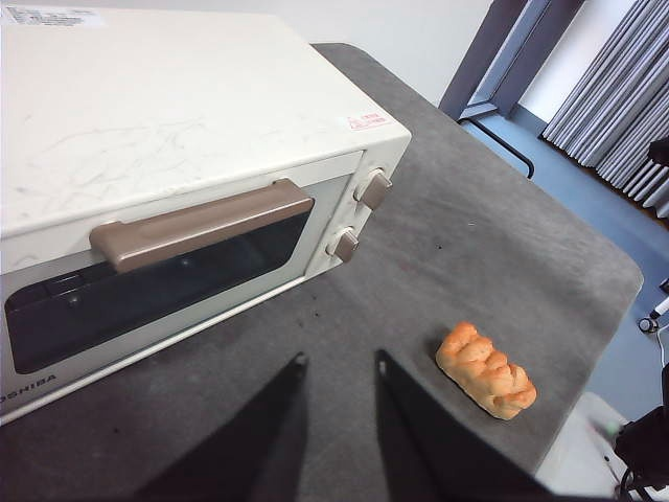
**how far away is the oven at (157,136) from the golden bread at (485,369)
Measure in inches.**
approx 14.8 in

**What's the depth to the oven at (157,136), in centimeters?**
Maybe 28.7 cm.

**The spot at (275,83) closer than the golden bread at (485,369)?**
yes

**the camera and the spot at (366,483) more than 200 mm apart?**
yes

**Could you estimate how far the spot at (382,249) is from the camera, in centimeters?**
Around 63.1 cm.

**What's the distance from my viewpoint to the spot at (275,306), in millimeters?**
497 mm from the camera.

